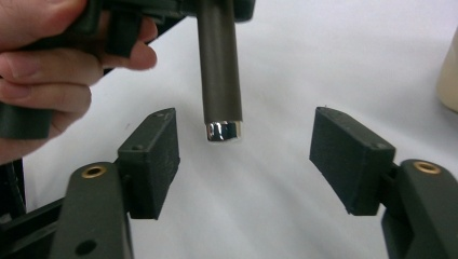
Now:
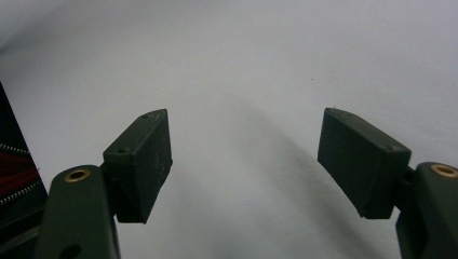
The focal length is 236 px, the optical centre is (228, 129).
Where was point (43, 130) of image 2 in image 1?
out of view
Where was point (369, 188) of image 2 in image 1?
on the gripper
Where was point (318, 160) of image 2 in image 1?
on the gripper
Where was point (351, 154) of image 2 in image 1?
on the gripper
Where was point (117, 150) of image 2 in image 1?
on the gripper
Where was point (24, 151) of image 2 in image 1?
out of view
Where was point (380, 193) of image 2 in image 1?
on the gripper
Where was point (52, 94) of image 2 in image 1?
out of view
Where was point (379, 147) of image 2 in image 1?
on the gripper
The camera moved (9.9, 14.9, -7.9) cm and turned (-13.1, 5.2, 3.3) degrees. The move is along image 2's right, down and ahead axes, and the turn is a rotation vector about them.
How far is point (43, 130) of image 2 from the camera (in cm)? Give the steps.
In image 1: out of view, so can't triangulate
Depth by eye ≈ 21.5 cm
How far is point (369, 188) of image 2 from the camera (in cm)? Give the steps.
In image 1: it moves with the camera, so can't triangulate
Depth by eye ≈ 7.2 cm
